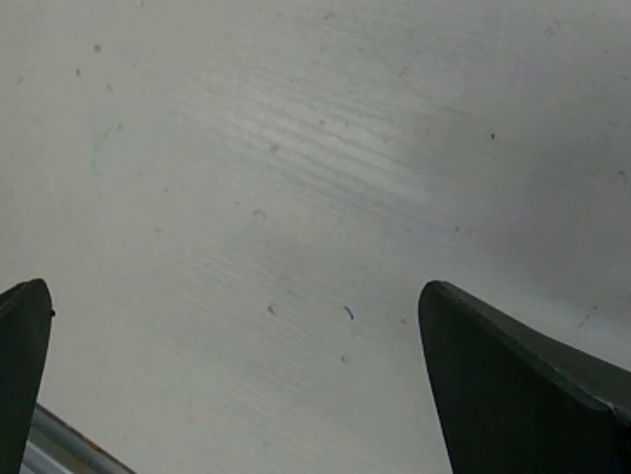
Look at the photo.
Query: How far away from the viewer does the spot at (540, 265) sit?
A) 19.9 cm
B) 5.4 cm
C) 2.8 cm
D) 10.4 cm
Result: A)
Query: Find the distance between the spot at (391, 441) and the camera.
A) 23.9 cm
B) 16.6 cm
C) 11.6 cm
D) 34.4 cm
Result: A)
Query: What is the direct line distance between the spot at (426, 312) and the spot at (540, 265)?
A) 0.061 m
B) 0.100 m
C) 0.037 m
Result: A)
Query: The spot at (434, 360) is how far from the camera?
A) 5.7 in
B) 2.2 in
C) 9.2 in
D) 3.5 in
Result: A)
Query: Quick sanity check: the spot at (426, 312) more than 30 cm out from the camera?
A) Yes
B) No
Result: B)
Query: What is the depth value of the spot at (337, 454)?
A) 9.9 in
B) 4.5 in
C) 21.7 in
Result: A)
